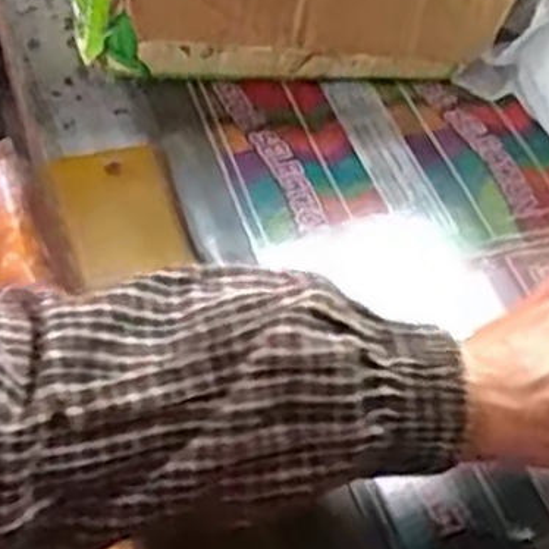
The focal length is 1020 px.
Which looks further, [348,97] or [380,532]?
[348,97]

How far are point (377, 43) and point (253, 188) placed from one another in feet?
0.314

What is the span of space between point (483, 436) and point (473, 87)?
0.297m

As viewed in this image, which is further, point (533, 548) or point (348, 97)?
point (348, 97)

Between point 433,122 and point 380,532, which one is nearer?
point 380,532

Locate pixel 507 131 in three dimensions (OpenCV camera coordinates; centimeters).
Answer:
(12.6, -7.9, 56.7)

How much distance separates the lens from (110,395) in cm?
32.3

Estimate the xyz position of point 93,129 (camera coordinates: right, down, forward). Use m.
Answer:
(-0.095, -0.075, 0.522)

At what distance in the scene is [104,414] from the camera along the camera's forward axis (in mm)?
323

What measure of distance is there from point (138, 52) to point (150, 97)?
2.6cm

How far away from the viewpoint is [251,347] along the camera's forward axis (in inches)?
13.06

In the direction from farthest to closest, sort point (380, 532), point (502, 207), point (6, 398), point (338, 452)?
point (502, 207)
point (380, 532)
point (338, 452)
point (6, 398)

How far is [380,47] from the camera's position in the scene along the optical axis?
0.509 meters

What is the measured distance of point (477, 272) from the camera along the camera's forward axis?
49.9 cm

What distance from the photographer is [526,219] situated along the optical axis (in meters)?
0.526

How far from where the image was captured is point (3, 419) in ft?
1.001

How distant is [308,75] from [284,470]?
0.286 meters

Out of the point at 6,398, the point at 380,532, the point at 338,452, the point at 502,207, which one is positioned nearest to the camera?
the point at 6,398

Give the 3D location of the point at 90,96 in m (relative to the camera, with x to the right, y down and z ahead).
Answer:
(-0.099, -0.096, 0.538)

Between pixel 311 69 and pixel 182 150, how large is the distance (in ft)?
0.313

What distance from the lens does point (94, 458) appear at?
32.3 cm

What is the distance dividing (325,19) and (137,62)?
10.9 cm

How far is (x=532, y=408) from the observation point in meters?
0.340
